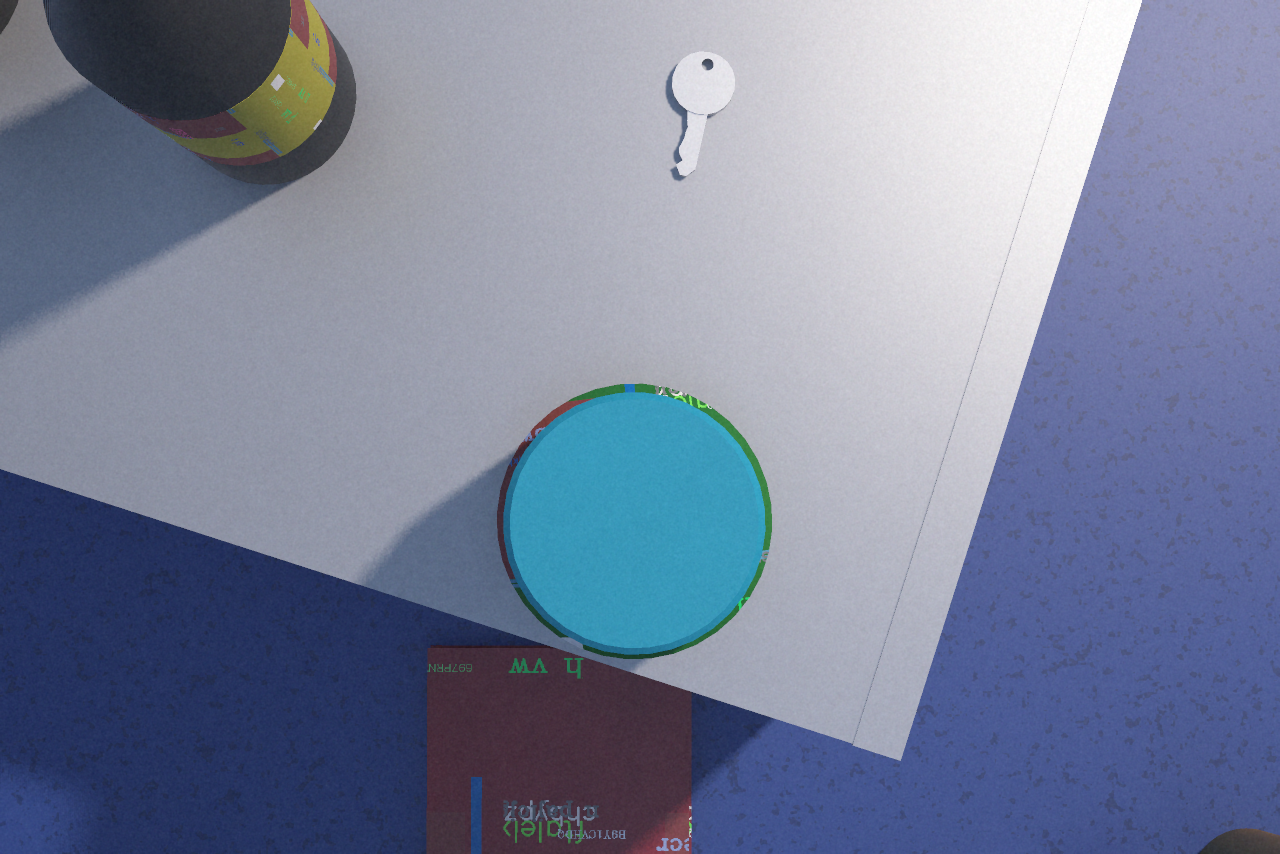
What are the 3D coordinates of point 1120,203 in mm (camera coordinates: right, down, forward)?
(227, -106, 870)

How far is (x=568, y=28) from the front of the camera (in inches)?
24.18

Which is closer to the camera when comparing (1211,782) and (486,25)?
(486,25)

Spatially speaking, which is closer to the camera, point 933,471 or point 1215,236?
point 933,471

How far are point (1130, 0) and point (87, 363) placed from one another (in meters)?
0.368

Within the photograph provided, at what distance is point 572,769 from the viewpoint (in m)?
0.851

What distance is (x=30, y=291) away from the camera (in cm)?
61.3

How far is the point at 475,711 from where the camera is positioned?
852 millimetres

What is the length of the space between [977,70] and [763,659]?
0.209 m

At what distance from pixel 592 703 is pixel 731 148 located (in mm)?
329

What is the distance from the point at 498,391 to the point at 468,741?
28.8 centimetres

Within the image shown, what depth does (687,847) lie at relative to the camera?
0.850m

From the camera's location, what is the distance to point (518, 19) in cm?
61.4

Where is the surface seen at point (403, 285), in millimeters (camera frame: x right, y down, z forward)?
(-79, -47, 613)

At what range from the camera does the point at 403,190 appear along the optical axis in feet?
2.012

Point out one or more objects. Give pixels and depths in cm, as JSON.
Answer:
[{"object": "key", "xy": [700, 100], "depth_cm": 61.0}]

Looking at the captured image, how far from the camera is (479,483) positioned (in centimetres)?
61.1
